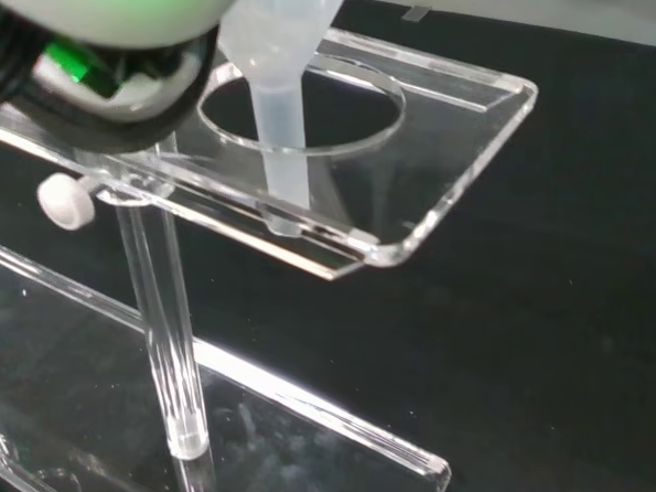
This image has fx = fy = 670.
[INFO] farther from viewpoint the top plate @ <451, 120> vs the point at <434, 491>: the point at <434, 491>
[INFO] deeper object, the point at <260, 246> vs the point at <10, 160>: the point at <10, 160>
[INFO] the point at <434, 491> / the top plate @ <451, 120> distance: 18 centimeters
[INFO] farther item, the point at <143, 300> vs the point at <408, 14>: the point at <408, 14>
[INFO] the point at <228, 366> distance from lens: 32 centimeters
